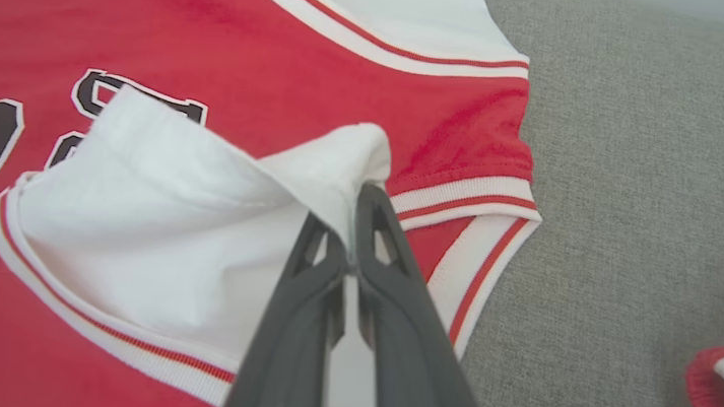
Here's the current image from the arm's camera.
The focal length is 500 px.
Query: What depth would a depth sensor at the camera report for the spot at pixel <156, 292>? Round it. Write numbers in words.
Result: Fourteen centimetres
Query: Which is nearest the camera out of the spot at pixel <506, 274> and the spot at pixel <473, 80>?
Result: The spot at pixel <506, 274>
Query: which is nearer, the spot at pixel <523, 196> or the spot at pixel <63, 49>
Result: The spot at pixel <523, 196>
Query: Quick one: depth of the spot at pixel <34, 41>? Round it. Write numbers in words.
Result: Twenty-three centimetres
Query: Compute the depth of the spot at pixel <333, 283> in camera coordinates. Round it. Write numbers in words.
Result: Eight centimetres
